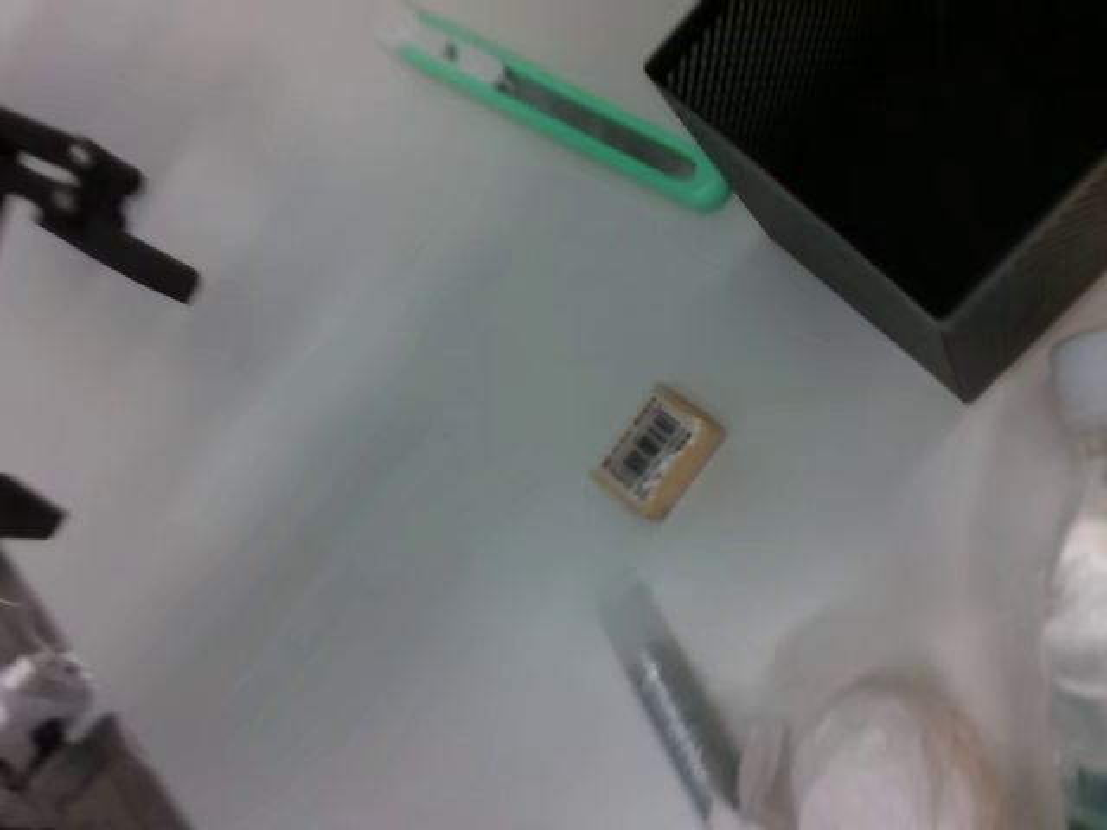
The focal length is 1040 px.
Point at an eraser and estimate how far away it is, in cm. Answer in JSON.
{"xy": [658, 453], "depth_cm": 28.0}
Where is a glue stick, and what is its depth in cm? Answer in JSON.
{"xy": [675, 709], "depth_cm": 27.8}
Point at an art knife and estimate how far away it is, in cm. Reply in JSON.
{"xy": [563, 113], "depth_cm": 31.6}
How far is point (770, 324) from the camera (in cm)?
28.5
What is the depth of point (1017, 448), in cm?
25.7
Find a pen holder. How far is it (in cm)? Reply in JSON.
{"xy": [900, 140], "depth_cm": 27.2}
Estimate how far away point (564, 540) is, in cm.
30.0
